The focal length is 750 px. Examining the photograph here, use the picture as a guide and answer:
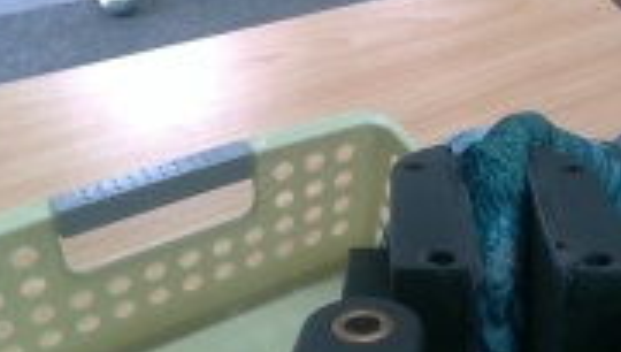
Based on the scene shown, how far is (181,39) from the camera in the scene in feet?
5.403

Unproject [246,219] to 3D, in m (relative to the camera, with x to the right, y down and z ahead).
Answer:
(-0.026, 0.019, 0.333)

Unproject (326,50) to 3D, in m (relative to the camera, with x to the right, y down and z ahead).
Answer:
(0.012, -0.087, 0.520)

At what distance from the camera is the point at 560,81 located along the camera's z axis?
507 mm

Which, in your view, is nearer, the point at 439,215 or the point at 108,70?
the point at 439,215

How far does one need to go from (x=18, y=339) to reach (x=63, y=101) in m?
0.193

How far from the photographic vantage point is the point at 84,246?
0.383 meters

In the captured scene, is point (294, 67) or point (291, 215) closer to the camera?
point (291, 215)

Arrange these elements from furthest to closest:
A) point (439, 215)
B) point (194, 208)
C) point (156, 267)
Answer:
point (194, 208), point (156, 267), point (439, 215)

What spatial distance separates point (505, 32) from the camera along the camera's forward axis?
1.797ft

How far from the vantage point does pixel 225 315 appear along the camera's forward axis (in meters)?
0.352

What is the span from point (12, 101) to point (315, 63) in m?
0.184

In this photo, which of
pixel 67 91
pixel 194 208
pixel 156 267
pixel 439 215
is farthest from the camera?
pixel 67 91

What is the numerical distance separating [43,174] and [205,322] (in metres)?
0.135

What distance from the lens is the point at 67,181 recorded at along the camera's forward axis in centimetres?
41.7

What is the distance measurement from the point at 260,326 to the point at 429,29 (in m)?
0.288

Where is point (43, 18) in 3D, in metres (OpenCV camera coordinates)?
(-0.555, -0.332, 1.676)

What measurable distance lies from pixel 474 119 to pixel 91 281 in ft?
0.853

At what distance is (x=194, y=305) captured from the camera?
34.7cm

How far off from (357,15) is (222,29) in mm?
1169

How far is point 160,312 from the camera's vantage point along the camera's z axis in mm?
338

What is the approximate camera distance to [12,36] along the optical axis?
5.316 feet

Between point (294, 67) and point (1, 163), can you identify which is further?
point (294, 67)
